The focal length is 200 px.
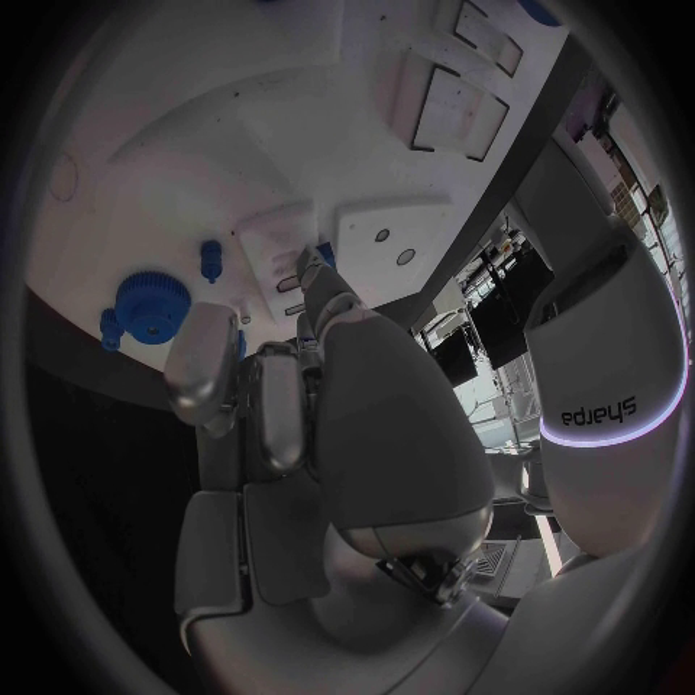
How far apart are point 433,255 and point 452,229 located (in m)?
0.039

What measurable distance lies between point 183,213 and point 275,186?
0.054 meters

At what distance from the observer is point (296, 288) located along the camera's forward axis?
166 millimetres

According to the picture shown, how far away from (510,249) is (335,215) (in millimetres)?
1129

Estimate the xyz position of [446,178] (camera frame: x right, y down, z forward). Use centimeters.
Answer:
(8.5, -11.0, 12.3)

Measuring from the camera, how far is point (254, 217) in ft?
0.331

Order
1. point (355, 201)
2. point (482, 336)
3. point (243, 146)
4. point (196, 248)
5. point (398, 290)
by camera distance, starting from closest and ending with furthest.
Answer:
point (243, 146)
point (196, 248)
point (355, 201)
point (398, 290)
point (482, 336)

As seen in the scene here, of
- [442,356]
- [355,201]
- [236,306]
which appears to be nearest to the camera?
[355,201]

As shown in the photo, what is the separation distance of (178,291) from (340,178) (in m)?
0.126

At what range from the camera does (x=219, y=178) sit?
7.3cm

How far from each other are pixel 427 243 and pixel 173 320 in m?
0.239

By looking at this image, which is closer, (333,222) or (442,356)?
(333,222)

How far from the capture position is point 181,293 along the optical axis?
10.8 cm

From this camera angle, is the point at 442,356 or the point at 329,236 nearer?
the point at 329,236

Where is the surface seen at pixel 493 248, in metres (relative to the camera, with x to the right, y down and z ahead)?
(0.820, -0.428, 0.820)

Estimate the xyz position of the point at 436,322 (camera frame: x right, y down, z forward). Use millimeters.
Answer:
(822, -168, 1577)

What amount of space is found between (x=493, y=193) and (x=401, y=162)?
14.1cm

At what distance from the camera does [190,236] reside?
88 mm

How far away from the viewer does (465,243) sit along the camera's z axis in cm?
23.0

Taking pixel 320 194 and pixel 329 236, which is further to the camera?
pixel 329 236

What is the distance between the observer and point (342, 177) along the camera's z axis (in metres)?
0.102

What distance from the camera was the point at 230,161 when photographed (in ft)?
0.226

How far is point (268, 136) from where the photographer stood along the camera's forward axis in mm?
68
